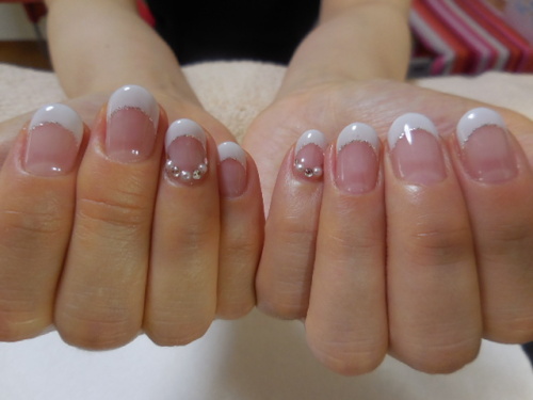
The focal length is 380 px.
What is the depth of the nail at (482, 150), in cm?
9.4
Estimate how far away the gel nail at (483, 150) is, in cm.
9.4
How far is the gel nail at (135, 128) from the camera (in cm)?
9.2
